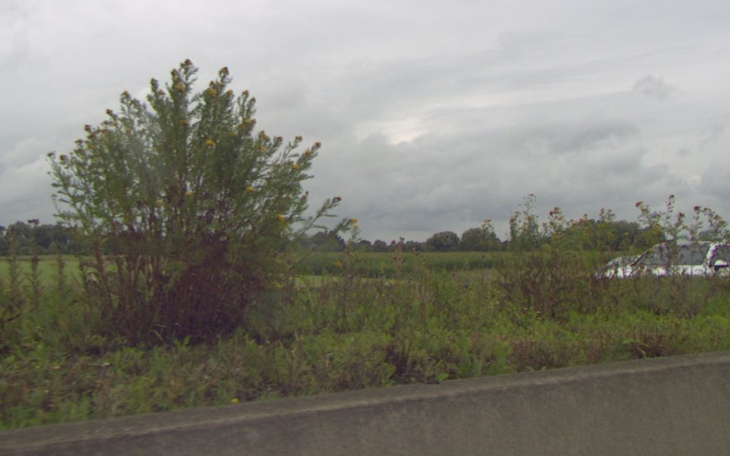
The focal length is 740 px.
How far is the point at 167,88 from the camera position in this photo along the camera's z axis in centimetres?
405

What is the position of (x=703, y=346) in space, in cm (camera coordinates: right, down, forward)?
(193, 67, 470)

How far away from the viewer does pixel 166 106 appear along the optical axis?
421cm

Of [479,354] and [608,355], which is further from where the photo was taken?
[608,355]

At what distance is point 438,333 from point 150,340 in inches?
74.3

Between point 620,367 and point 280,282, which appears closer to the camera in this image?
point 620,367

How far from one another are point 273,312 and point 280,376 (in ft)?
3.70

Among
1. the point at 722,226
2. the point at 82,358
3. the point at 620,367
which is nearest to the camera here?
the point at 82,358

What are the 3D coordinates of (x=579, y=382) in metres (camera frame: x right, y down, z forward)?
(0.90, 0.64, 3.39)

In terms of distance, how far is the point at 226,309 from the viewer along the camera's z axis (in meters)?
4.33

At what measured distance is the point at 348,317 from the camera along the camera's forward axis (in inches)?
187

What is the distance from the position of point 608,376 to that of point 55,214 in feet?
10.3

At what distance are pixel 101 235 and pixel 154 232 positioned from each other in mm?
526

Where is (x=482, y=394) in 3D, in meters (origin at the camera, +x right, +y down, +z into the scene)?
(0.44, 0.62, 3.00)

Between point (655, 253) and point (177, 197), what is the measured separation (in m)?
4.94

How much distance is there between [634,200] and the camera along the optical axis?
7.27m

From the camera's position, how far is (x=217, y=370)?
308 cm

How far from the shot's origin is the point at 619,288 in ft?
24.4

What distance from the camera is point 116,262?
419cm

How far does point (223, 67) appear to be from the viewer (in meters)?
4.36

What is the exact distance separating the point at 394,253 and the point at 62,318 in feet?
10.5

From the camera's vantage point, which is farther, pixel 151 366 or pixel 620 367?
pixel 620 367

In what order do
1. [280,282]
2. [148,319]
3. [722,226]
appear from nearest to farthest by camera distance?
[148,319] < [280,282] < [722,226]
